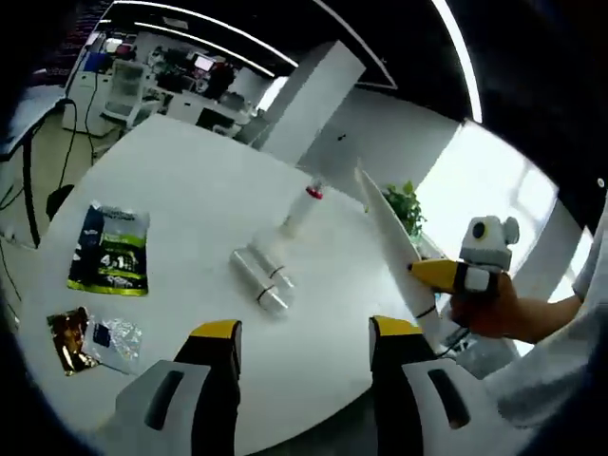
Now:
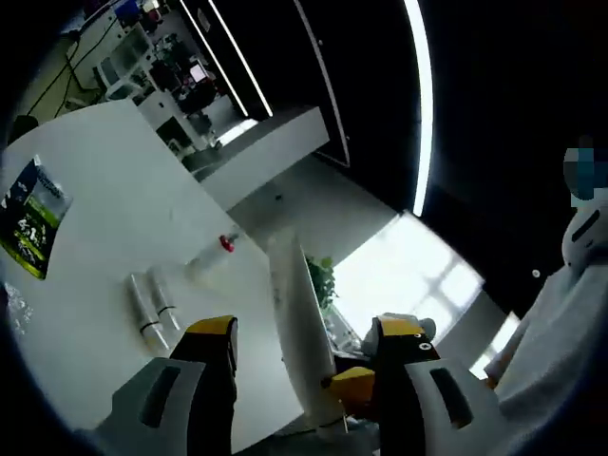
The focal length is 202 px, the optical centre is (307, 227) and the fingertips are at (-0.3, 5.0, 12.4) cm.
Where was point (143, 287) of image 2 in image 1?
[250, 258]
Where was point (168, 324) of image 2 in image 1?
[282, 285]
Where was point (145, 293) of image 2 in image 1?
[253, 263]
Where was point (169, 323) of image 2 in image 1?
[283, 283]
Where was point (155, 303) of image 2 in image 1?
[265, 269]
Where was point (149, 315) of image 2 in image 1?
[262, 283]
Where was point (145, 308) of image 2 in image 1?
[257, 277]
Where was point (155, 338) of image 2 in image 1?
[273, 302]
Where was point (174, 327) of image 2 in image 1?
[288, 286]
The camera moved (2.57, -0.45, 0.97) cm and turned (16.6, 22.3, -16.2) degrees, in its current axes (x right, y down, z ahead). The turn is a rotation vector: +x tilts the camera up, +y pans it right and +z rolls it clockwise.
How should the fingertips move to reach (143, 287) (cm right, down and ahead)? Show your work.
In image 1: (250, 258)
Lens distortion: too large to triangulate
Depth ≈ 21.1 cm
Right of the camera ≈ -23.7 cm
Down from the camera ≈ 8.6 cm
From the fingertips = (right, down, depth) − fingertips = (-23.7, 8.6, 21.1) − (-0.3, 5.0, 12.4) = (-23.4, 3.6, 8.7) cm
Would closing now pinch that exact spot? no
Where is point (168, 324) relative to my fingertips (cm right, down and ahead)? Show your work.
In image 1: (282, 285)
Lens distortion: too large to triangulate
Depth ≈ 22.3 cm
Right of the camera ≈ -20.8 cm
Down from the camera ≈ 14.5 cm
From the fingertips = (right, down, depth) − fingertips = (-20.8, 14.5, 22.3) − (-0.3, 5.0, 12.4) = (-20.5, 9.5, 9.9) cm
Would closing now pinch that exact spot? no
